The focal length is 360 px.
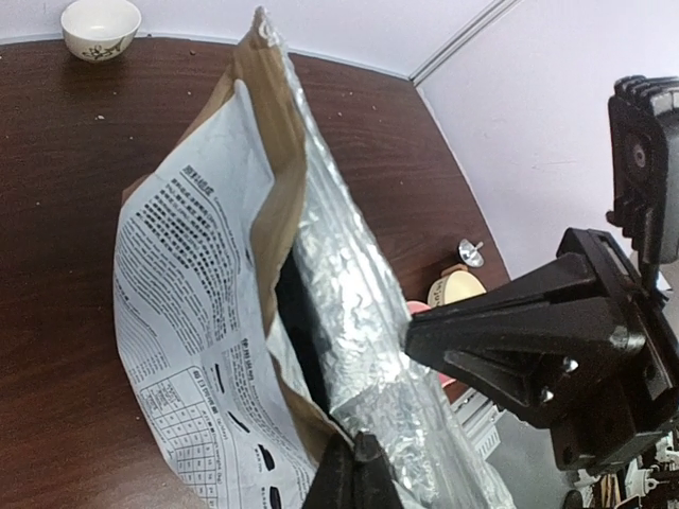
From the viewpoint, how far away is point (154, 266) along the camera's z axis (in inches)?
6.87

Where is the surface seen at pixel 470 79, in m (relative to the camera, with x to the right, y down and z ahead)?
(0.312, -0.477, 0.795)

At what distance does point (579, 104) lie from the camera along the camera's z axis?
2.018 feet

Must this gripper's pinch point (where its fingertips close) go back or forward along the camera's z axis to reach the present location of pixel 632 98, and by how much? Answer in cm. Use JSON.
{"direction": "back", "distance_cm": 1.9}

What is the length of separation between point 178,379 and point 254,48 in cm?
20.0

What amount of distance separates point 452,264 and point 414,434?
0.565 meters

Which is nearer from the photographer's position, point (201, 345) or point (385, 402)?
point (385, 402)

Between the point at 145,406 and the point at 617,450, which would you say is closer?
the point at 617,450

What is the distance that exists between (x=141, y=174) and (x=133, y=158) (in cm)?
2.6

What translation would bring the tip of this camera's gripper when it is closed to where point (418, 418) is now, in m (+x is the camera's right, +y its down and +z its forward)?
(0.025, 0.003, 0.028)

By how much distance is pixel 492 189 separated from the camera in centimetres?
81.9

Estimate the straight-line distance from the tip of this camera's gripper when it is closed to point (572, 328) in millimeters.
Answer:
81

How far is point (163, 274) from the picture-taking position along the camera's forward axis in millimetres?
175

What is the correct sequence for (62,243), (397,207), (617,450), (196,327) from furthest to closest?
1. (397,207)
2. (62,243)
3. (196,327)
4. (617,450)

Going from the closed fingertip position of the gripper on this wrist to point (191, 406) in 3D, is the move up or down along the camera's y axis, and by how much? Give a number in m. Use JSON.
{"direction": "down", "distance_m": 0.043}

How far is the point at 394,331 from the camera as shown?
126 mm

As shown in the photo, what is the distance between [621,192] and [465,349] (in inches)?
3.25

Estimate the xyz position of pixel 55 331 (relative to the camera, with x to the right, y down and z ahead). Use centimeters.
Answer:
(-28.3, 6.4, 26.1)

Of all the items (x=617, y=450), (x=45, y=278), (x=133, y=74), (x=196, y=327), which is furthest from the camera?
(x=133, y=74)

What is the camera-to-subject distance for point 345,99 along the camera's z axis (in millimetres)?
653

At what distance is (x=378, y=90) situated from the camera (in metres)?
0.742

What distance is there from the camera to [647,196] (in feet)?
0.278

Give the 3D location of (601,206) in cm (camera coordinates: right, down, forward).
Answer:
(54.3, -12.6, 63.0)

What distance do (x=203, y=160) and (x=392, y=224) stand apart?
47.5 cm

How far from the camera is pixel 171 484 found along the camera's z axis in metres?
0.273

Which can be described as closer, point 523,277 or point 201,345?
point 523,277

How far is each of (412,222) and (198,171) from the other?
519mm
